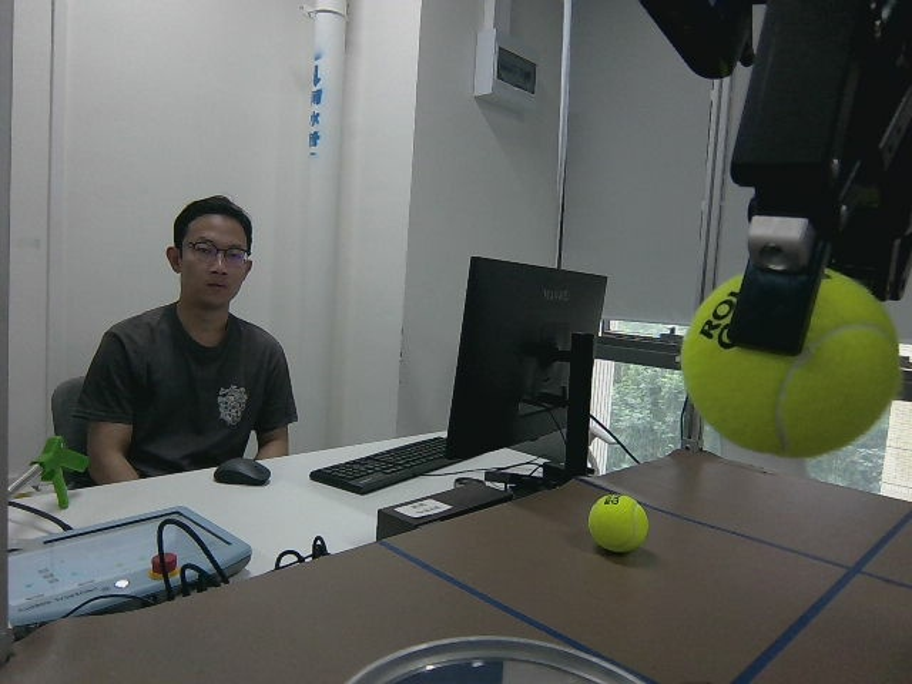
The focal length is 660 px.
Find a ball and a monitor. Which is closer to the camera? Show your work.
Ball: at (780, 405), depth ≈ 20.9 cm
Monitor: at (517, 385), depth ≈ 112.9 cm
Comparison: 20.9 < 112.9
Answer: ball
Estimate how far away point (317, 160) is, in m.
2.436
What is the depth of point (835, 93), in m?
0.186
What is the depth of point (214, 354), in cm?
159.3
